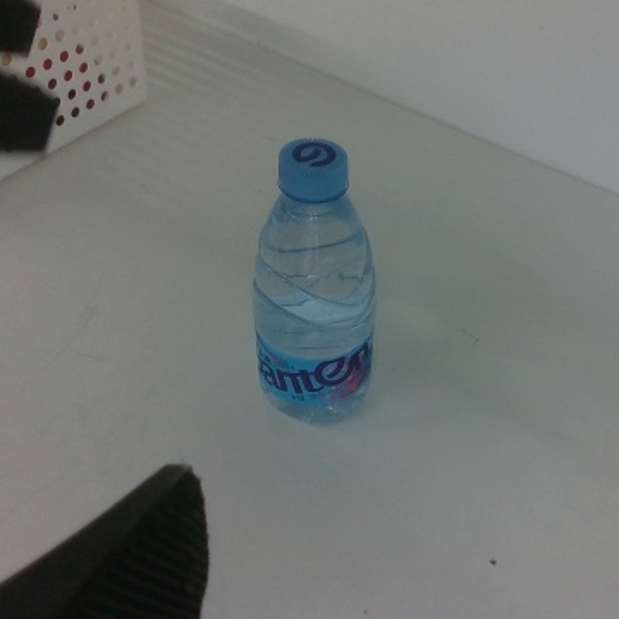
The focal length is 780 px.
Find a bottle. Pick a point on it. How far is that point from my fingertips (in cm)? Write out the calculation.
Where the fingertips would meet: pixel (441, 516), depth ≈ 11.9 cm
Bottle: pixel (313, 267), depth ≈ 38.0 cm
Forward = object depth - fingertip depth = 38.0 - 11.9 = 26.1 cm
Right of the fingertips ≈ -4.8 cm
Down from the fingertips ≈ -5.2 cm
Distance = √(forward² + right² + down²) = √(26.1² + (-4.8)² + (-5.2)²) = 27.0 cm
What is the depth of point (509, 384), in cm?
48.4
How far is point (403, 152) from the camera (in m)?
0.664
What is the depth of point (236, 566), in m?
0.391
